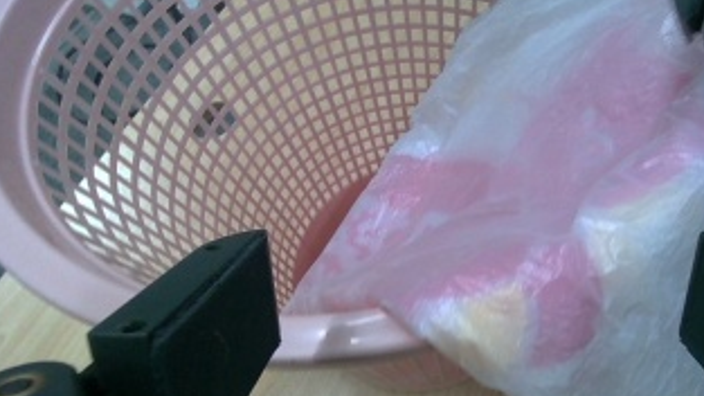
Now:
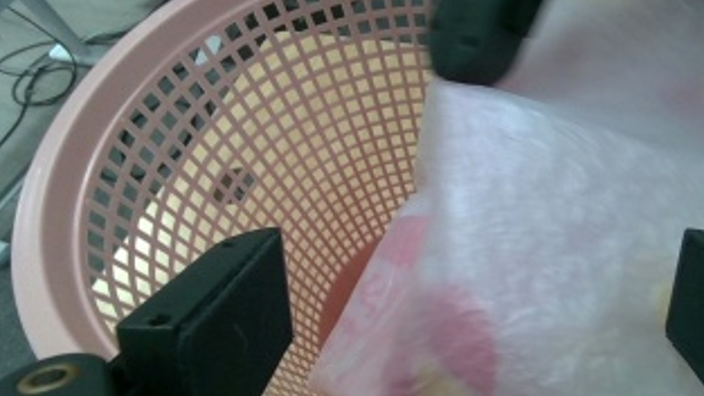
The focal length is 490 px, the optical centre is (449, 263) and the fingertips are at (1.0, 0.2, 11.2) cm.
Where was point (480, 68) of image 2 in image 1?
out of view
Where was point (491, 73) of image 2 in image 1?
out of view
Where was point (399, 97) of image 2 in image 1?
[400, 38]
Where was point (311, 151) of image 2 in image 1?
[294, 93]
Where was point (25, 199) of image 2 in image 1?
out of view
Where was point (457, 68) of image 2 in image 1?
out of view
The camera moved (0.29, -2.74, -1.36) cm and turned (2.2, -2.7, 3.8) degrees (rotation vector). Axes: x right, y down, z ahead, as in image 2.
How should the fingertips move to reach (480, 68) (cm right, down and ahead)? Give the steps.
In image 1: out of view, so can't triangulate
Estimated depth ≈ 13.5 cm
Right of the camera = (x - centre x) · depth / focal length = (480 - 449) · 13.5 / 490 = 0.9 cm
Down from the camera = (y - centre y) · depth / focal length = (68 - 263) · 13.5 / 490 = -5.4 cm
Offset = (right, down, depth) - fingertips = (0.9, -5.4, 13.5) - (1.0, 0.2, 11.2) = (-0.1, -5.6, 2.3) cm
Would the fingertips close on that exact spot? no
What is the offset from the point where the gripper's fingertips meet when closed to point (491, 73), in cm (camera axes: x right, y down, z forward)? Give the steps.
In image 1: out of view, so can't triangulate
Estimated depth ≈ 13.7 cm
Right of the camera = (x - centre x) · depth / focal length = (491 - 449) · 13.7 / 490 = 1.2 cm
Down from the camera = (y - centre y) · depth / focal length = (73 - 263) · 13.7 / 490 = -5.3 cm
Offset = (right, down, depth) - fingertips = (1.2, -5.3, 13.7) - (1.0, 0.2, 11.2) = (0.2, -5.5, 2.5) cm
Would the fingertips close on that exact spot? no
